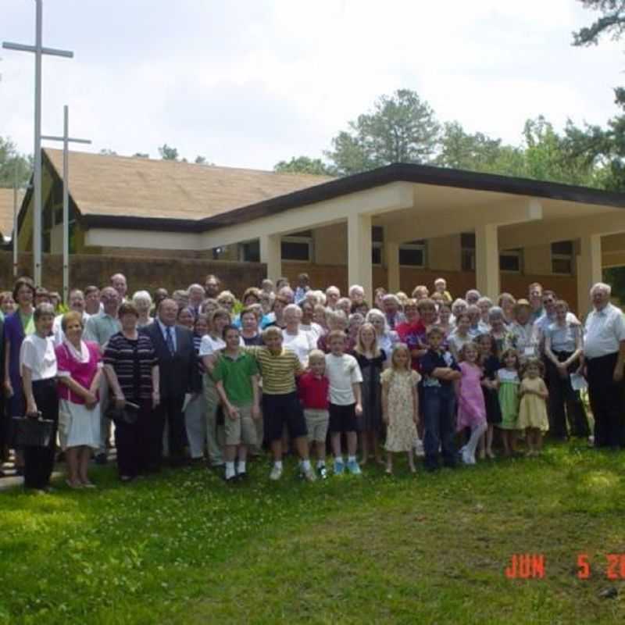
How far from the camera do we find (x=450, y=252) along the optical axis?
25469mm

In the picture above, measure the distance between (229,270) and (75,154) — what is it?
9.47 metres

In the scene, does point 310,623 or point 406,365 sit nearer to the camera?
point 310,623

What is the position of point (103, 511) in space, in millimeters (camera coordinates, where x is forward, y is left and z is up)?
(7594, 1750, -1665)

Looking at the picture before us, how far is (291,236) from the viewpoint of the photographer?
23.1m

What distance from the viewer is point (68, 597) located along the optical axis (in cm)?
580

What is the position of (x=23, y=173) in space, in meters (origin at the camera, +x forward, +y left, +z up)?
(72.38, 23.11, 11.07)

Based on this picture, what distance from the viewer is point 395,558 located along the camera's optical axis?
21.1 feet

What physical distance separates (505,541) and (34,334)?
14.5ft

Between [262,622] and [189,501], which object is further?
[189,501]

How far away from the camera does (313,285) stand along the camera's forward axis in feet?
74.3

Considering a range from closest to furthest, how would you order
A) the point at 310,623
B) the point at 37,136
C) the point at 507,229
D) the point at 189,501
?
the point at 310,623
the point at 189,501
the point at 37,136
the point at 507,229

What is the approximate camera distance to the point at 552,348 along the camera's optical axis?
10516 mm

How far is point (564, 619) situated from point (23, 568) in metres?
3.56

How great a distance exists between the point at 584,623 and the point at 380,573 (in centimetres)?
138

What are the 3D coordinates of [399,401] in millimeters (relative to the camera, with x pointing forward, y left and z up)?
(9141, -878, -902)

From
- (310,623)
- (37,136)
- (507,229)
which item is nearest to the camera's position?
(310,623)

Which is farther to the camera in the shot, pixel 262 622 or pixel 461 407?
pixel 461 407

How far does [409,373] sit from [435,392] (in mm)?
333

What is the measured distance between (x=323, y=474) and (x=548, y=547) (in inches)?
107

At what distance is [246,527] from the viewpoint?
23.8ft

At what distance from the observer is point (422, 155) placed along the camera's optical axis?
78938 millimetres

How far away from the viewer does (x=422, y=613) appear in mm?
5578
